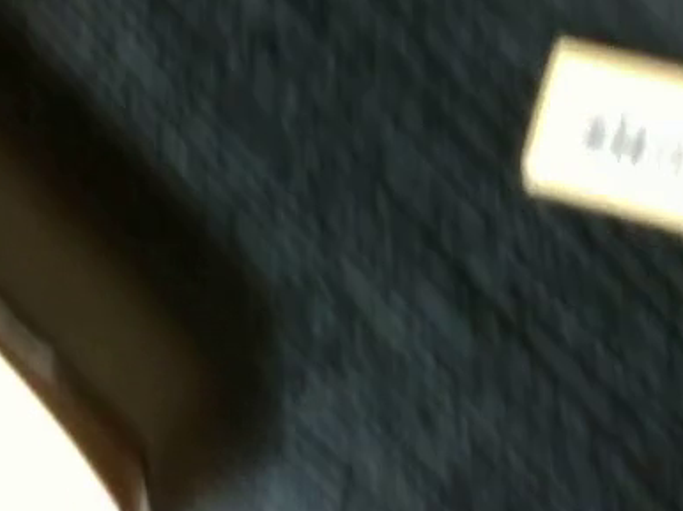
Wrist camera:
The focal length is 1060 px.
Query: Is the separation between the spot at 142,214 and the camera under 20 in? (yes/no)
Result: yes
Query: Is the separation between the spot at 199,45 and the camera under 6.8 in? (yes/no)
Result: no
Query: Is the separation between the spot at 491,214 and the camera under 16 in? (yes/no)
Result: yes
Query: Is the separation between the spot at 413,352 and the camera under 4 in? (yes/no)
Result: no
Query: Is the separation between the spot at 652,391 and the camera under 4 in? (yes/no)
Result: no
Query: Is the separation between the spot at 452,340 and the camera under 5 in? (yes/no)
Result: no
